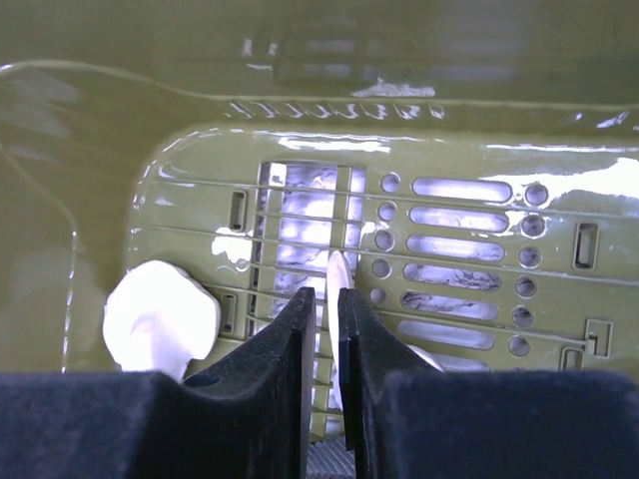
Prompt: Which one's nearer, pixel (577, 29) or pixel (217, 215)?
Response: Pixel (577, 29).

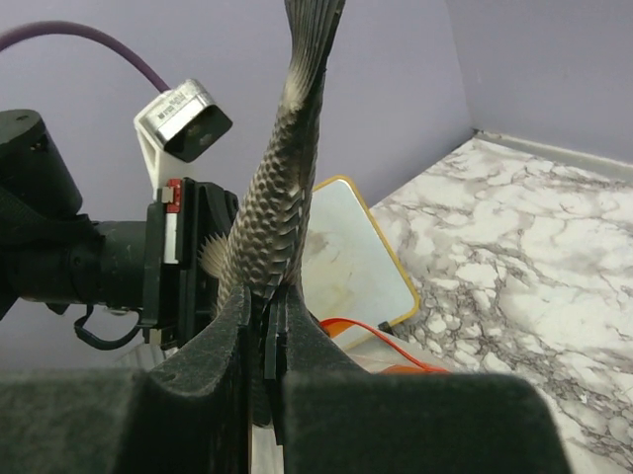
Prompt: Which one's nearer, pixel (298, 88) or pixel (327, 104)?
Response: Pixel (298, 88).

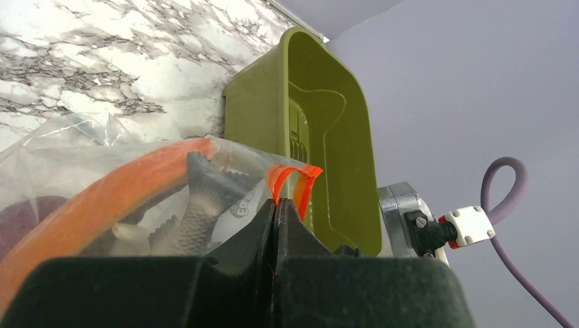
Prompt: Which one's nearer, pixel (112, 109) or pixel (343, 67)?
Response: Pixel (112, 109).

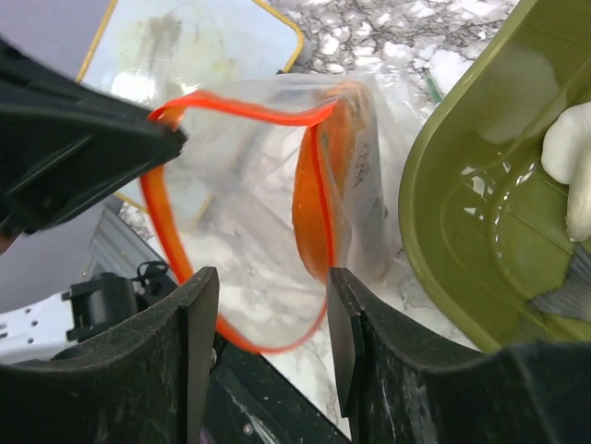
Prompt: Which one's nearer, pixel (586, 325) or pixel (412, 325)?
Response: Pixel (412, 325).

